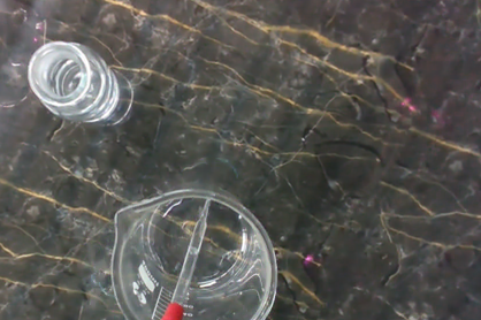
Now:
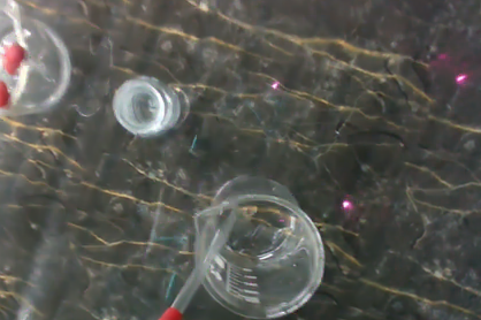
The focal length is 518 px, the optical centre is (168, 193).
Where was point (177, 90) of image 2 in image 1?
[118, 73]
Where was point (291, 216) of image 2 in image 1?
[243, 237]
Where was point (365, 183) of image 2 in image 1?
[332, 203]
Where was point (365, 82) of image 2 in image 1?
[339, 82]
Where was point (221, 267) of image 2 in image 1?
[149, 289]
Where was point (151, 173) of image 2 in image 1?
[78, 171]
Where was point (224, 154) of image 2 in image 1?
[169, 155]
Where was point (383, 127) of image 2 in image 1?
[357, 137]
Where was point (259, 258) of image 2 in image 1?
[200, 285]
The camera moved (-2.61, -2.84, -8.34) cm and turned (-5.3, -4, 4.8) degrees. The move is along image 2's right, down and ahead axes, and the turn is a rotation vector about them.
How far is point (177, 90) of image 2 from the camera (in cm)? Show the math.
Match in image 1: (118, 73)
Lens distortion: small
Without the rotation = (118, 73) rotated by (5.3, 4, -4.8) degrees = (141, 25)
Shift in y = 25 - 90 = -65 px
Pixels from centre = 25 - 193 = -168 px
Depth = (focal length * move down - pixels from centre * move ahead) / shift = (518 * (-2.84) - (-168) * (-8.34)) / (-65) = (-1471.12 - 1401.12) / (-65) = -2872.24 / (-65) = 44.2 cm
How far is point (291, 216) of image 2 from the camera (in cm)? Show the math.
Match in image 1: (243, 237)
Lens distortion: small
Without the rotation = (243, 237) rotated by (5.3, 4, -4.8) degrees = (282, 181)
Shift in y = 181 - 216 = -35 px
Pixels from centre = 181 - 193 = -12 px
Depth = (focal length * move down - pixels from centre * move ahead) / shift = (518 * (-2.84) - (-12) * (-8.34)) / (-35) = (-1471.12 - 100.08) / (-35) = -1571.2 / (-35) = 44.9 cm
